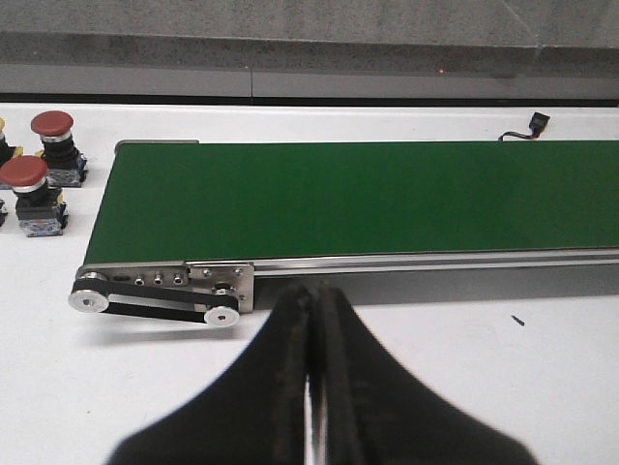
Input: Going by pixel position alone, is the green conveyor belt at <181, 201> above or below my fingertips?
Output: Above
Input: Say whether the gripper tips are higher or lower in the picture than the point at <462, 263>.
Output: Lower
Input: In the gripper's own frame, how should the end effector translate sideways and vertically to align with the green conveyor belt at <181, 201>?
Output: Left by 10.9 cm, then down by 6.5 cm
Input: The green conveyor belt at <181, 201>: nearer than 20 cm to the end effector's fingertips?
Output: No
